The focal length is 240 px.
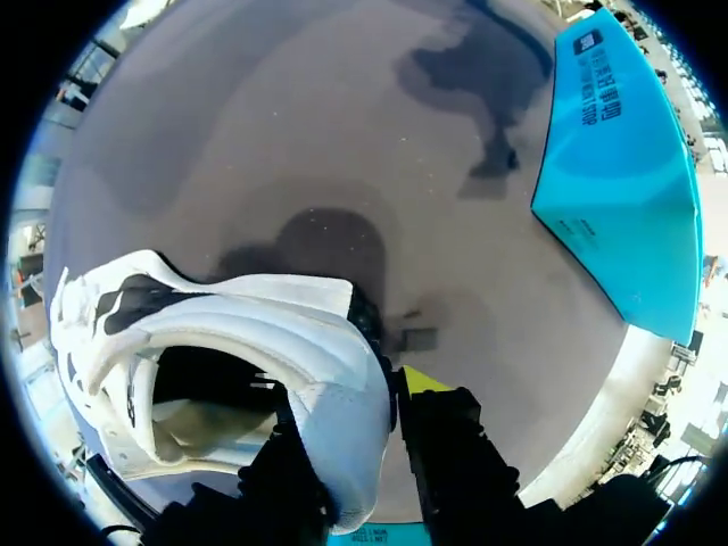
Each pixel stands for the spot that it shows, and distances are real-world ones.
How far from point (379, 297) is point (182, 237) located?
149 mm

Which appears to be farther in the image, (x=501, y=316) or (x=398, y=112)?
(x=501, y=316)

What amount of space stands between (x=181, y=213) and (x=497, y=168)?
0.775ft

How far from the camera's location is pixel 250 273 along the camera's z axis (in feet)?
0.45

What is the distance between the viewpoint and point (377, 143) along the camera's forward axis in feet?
0.45

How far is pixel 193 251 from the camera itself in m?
0.13

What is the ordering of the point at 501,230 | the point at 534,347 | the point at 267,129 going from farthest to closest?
1. the point at 534,347
2. the point at 501,230
3. the point at 267,129

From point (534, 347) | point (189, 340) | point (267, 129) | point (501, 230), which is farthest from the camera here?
point (534, 347)

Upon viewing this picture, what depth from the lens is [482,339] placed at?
17.0cm

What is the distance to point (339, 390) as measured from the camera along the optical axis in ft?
0.24

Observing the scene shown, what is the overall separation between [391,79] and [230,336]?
18.9 cm

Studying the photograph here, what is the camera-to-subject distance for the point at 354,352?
0.295 ft

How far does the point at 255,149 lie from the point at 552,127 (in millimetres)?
254

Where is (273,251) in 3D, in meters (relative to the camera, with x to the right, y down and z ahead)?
(-0.066, -0.017, 0.139)

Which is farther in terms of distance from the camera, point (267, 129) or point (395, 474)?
point (395, 474)

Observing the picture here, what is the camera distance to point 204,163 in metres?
0.12

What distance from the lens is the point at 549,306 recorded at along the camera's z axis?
7.01 inches

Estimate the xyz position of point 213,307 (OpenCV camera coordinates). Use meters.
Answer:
(-0.065, 0.011, 0.076)

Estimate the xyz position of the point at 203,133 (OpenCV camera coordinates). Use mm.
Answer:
(-131, -108, 116)

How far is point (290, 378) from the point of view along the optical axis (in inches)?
2.67

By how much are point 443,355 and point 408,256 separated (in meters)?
0.08

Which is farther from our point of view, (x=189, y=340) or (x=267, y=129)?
(x=267, y=129)

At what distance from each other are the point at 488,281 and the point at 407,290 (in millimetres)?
62
